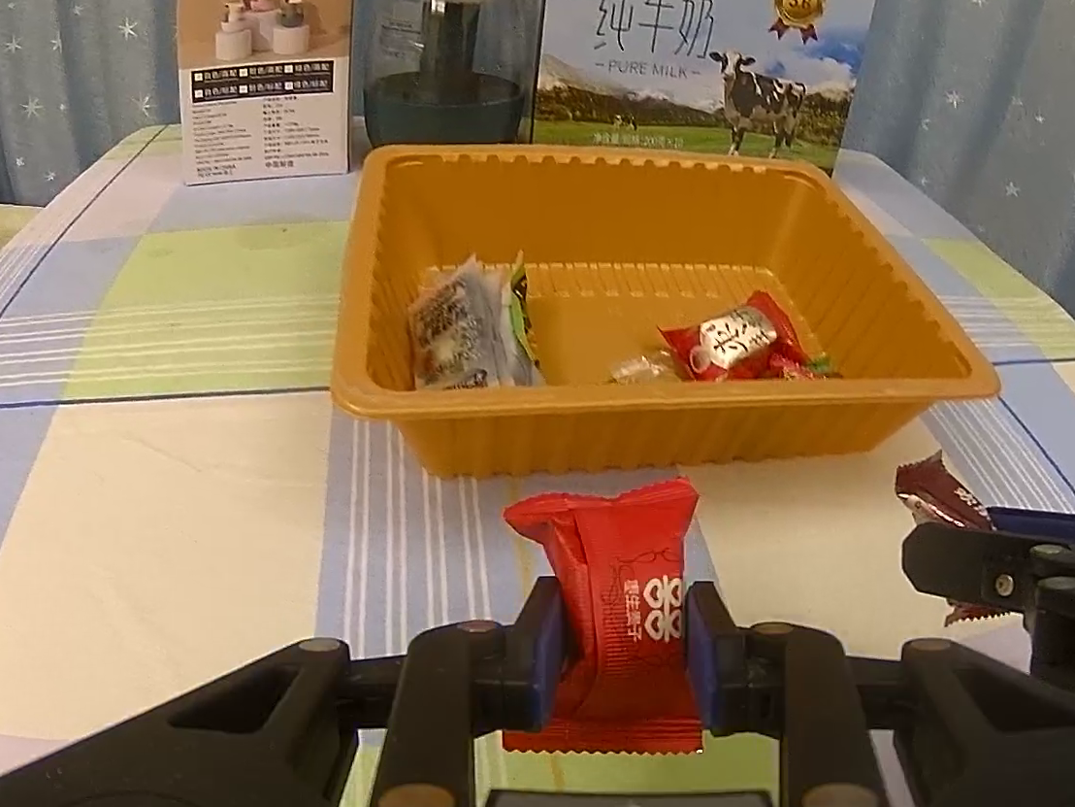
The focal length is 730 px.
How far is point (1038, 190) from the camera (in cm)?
79.9
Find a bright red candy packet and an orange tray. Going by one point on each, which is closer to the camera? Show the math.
Bright red candy packet: pixel (625, 583), depth ≈ 14.8 cm
Orange tray: pixel (649, 442), depth ≈ 29.1 cm
Comparison: 14.8 < 29.1
Answer: bright red candy packet
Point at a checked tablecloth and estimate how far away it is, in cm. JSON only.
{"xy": [145, 486], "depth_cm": 25.5}
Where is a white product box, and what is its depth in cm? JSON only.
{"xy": [268, 58], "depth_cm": 43.2}
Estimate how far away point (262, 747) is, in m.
0.06
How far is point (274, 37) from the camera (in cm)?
42.4
